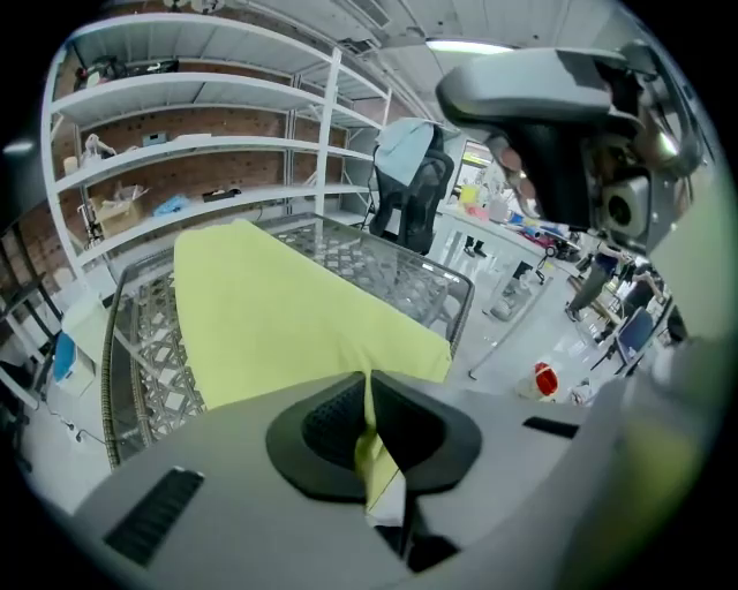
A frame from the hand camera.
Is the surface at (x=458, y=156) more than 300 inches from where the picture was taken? no
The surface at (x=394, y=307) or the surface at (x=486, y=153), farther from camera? surface at (x=486, y=153)
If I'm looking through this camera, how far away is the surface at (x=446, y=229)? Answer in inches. 25.0
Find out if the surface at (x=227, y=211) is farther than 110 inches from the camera no
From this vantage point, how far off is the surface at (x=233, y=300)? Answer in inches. 8.2
